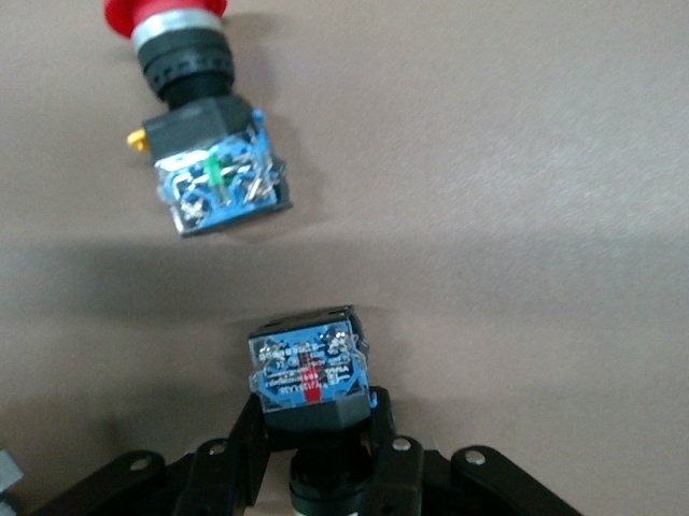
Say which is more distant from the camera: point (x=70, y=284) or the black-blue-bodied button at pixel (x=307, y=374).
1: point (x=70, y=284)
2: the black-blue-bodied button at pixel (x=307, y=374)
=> 1
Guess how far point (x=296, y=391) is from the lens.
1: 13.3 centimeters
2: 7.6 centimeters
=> 1
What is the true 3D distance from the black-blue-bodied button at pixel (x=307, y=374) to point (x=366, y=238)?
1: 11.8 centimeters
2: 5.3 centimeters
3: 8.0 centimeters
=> 2
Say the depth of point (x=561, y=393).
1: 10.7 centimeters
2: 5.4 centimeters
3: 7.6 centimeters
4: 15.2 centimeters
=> 4
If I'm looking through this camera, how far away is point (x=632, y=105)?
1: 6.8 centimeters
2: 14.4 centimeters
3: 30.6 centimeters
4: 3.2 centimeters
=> 2
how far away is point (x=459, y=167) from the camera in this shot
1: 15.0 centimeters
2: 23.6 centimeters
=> 1
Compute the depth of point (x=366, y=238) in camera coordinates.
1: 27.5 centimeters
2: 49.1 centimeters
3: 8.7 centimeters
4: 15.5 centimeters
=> 4
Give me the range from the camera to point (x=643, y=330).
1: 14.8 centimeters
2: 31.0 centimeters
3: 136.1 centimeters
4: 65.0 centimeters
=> 1
